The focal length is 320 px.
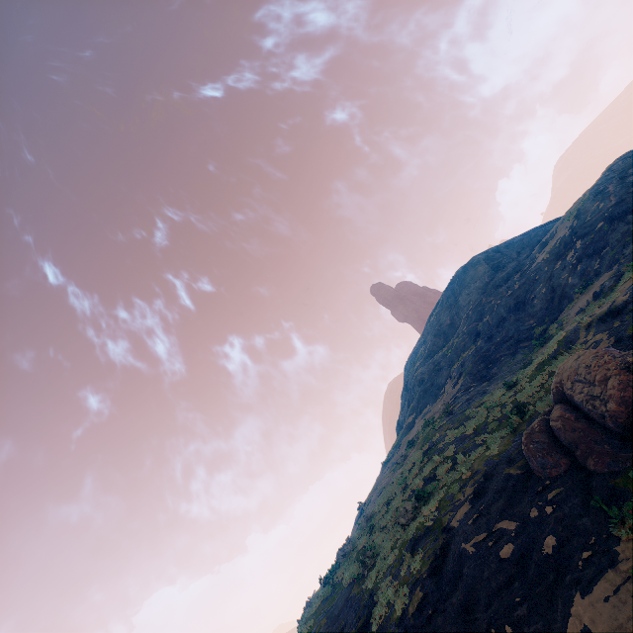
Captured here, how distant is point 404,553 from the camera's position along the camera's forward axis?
1163cm

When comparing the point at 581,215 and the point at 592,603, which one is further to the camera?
the point at 581,215

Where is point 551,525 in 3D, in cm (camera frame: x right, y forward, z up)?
(607, 818, -541)

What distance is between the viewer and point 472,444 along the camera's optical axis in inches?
611

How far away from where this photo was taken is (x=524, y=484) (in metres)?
9.95

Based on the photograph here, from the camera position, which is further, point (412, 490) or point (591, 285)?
point (591, 285)

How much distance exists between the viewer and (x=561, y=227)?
31.1m

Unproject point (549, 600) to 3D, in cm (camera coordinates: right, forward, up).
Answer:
(514, 698, -627)

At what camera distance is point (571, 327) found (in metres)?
15.9

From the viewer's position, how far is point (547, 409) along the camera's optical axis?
11.2 m

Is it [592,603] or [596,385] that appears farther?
[596,385]

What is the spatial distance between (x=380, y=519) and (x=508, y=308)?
22468 mm

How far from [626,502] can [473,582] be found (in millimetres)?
4300

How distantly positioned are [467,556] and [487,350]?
72.4 feet

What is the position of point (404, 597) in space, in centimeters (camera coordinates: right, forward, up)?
(279, 1009, -897)

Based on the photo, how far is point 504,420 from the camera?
14016mm

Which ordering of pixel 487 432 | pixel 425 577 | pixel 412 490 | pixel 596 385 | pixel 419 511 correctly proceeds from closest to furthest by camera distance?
pixel 596 385
pixel 425 577
pixel 419 511
pixel 487 432
pixel 412 490

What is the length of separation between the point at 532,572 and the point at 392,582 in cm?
570

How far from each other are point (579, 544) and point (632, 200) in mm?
25092

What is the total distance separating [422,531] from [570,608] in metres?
5.89

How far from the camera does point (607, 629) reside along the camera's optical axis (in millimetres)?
5773

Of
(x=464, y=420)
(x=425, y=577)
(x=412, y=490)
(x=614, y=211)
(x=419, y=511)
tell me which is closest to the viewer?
(x=425, y=577)

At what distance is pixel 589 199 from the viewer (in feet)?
88.1
